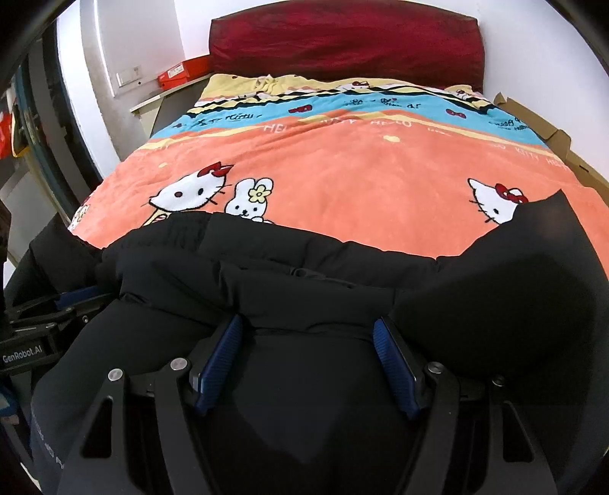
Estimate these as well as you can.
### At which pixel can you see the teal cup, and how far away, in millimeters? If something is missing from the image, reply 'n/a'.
n/a

